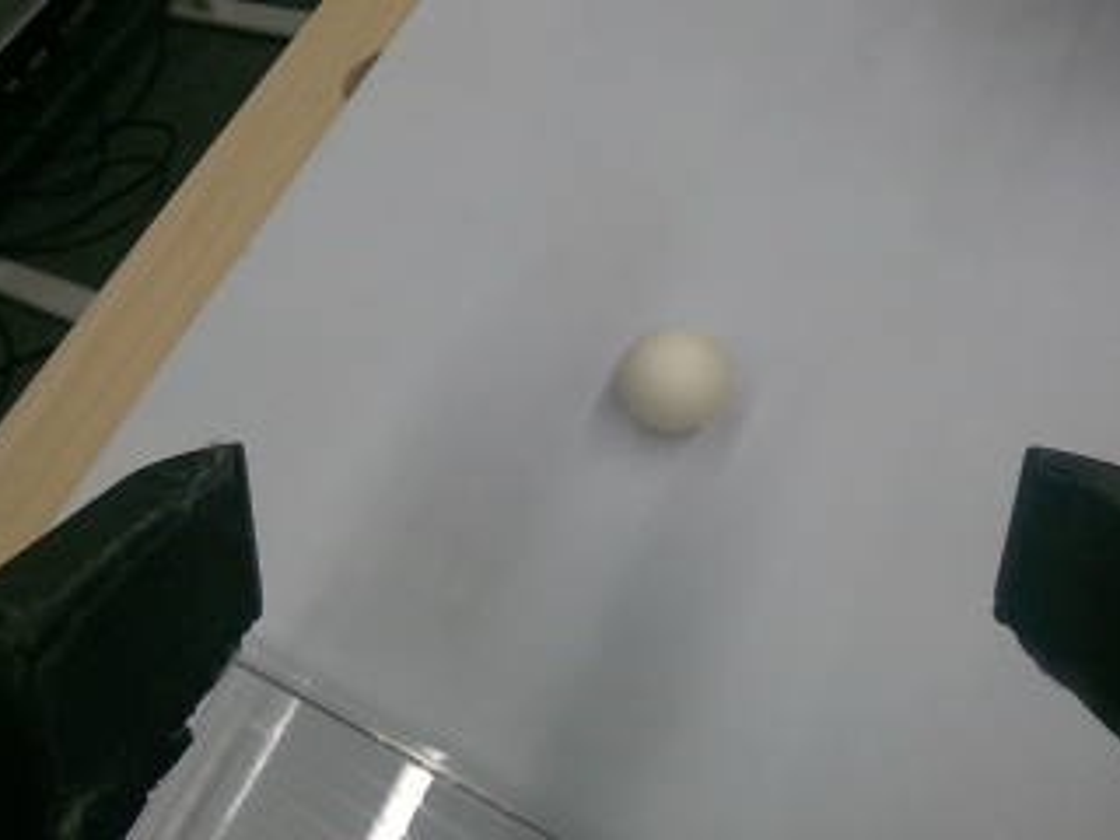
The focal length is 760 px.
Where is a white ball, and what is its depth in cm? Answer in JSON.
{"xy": [670, 383], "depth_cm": 27.3}
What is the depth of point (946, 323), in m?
0.299
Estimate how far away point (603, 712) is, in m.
0.264
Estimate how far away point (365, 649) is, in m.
0.292
